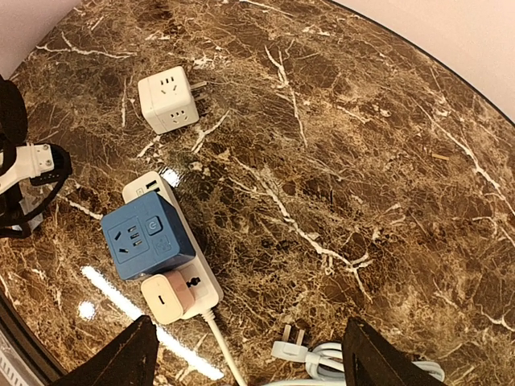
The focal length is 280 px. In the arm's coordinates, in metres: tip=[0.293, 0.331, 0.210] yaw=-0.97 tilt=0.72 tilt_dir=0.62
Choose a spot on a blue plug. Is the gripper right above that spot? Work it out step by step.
Blue plug: pixel (149, 243)
Where the gripper would land: (254, 291)
Offset right in the image: about -0.083 m
Offset up in the image: about 0.042 m
Image right, in the arm's axes = (cos(yaw), sin(yaw)) = (cos(-0.97), sin(-0.97)) = (0.565, -0.825)
Image up, in the arm's axes = (-sin(yaw), cos(yaw)) = (0.825, 0.565)
Move = offset right * image right + offset up * image up = -0.083 * (0.565, -0.825) + 0.042 * (0.825, 0.565) = (-0.012, 0.092) m
New position = tip + move = (0.293, 0.331) + (-0.012, 0.092) = (0.281, 0.423) m
Distance to move = sqrt((-0.012)^2 + 0.092^2) = 0.093 m
Lined up (within 0.02 m)? 0.093 >= 0.02, so no
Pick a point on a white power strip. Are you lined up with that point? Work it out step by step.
White power strip: pixel (195, 271)
Where the gripper would land: (254, 291)
Offset right in the image: about -0.057 m
Offset up in the image: about 0.021 m
Image right, in the arm's axes = (cos(yaw), sin(yaw)) = (cos(-0.97), sin(-0.97)) = (0.565, -0.825)
Image up, in the arm's axes = (-sin(yaw), cos(yaw)) = (0.825, 0.565)
Move = offset right * image right + offset up * image up = -0.057 * (0.565, -0.825) + 0.021 * (0.825, 0.565) = (-0.015, 0.059) m
New position = tip + move = (0.293, 0.331) + (-0.015, 0.059) = (0.278, 0.390) m
Distance to move = sqrt((-0.015)^2 + 0.059^2) = 0.061 m
Lined up (within 0.02 m)? 0.061 >= 0.02, so no
